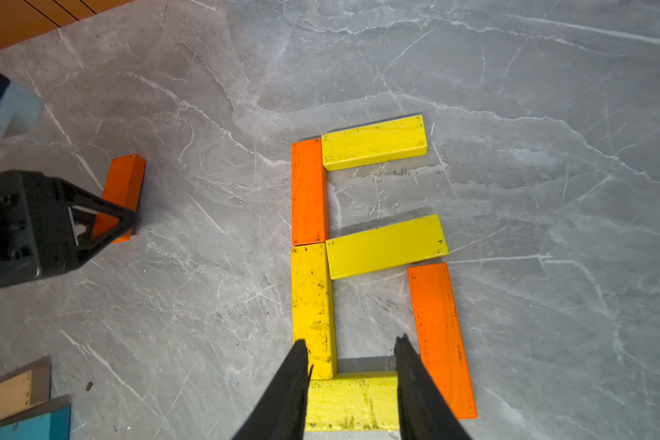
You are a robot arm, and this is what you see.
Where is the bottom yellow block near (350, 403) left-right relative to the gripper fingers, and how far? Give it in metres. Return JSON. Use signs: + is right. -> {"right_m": -0.002}
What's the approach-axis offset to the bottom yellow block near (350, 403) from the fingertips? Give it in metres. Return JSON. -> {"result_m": 0.036}
